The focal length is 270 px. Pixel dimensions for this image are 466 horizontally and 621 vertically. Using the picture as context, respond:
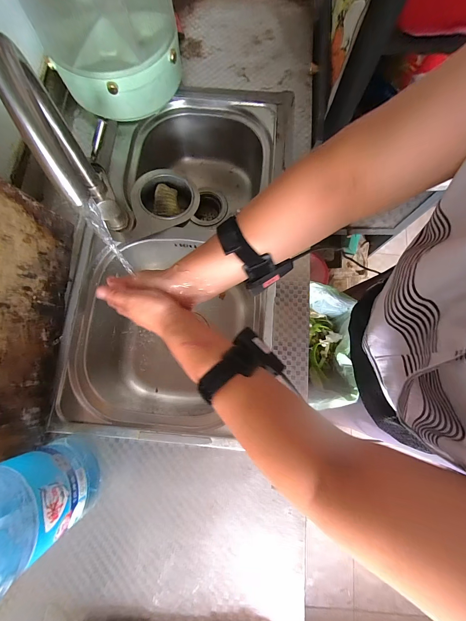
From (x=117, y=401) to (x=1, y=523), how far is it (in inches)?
10.57

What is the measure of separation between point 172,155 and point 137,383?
1.846 feet

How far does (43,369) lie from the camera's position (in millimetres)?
427

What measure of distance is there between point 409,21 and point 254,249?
1.411ft

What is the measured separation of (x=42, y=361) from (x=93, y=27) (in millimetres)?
560

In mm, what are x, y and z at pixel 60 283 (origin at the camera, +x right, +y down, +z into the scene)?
(-292, -46, 459)

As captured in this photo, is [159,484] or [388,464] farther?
[159,484]

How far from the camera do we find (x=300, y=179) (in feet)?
0.879

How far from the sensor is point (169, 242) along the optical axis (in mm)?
546

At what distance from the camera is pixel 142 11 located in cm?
47.1

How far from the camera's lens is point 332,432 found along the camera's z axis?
0.250m

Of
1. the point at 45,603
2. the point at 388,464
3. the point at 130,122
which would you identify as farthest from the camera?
the point at 130,122

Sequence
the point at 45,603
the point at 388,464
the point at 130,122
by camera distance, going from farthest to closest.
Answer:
the point at 130,122 > the point at 45,603 > the point at 388,464

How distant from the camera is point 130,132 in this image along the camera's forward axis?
1.896ft

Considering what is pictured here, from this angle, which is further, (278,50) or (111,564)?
(278,50)

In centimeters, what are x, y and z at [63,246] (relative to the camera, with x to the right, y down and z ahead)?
(-28.8, -10.9, 46.3)

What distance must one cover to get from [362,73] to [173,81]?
35.3cm

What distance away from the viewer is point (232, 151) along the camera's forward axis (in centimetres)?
66.4

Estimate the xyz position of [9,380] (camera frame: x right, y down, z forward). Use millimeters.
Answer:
(-306, 97, 373)

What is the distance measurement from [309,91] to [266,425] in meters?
0.690

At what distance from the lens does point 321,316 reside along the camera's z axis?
64.6 cm

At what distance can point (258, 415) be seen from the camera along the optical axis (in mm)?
245

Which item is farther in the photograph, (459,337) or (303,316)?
(303,316)
